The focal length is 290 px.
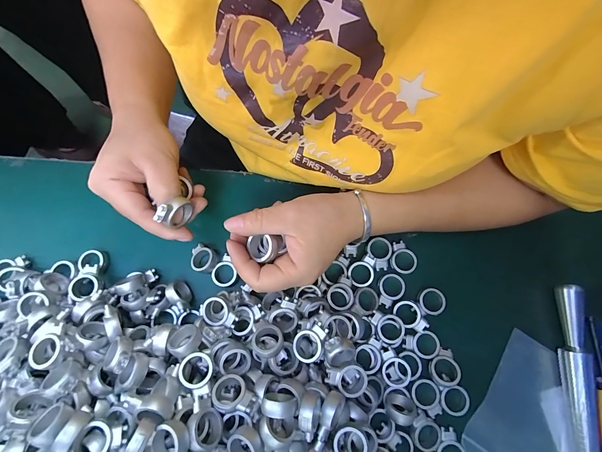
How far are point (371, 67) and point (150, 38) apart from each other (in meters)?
0.209

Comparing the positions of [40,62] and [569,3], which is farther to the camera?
[40,62]

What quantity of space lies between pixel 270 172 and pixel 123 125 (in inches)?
5.32

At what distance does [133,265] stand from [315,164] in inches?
8.70

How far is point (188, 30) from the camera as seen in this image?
0.612 ft

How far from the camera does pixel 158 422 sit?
0.201 m

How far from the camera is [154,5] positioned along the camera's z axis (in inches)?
7.25

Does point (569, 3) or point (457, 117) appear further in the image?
point (457, 117)

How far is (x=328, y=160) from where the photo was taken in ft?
0.771

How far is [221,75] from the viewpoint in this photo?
0.679 ft

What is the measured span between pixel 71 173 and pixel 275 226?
11.00 inches

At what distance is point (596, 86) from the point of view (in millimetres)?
137

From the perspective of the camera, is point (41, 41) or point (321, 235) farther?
point (41, 41)

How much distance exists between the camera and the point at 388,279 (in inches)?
11.66

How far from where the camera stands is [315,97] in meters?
0.199

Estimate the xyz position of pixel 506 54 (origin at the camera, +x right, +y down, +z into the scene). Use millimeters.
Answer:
(96, -79, 135)

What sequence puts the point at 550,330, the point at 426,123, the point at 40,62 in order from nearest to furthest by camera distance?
1. the point at 426,123
2. the point at 550,330
3. the point at 40,62

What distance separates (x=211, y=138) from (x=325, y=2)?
1.319ft

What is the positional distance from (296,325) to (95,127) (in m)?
1.285

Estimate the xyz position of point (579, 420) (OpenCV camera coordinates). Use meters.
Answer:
(0.243, 0.169, 0.254)

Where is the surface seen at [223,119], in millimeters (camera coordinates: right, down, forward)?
(-63, -86, 235)

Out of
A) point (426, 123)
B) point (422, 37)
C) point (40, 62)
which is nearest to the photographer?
point (422, 37)

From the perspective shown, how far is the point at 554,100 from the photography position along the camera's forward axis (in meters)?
0.148
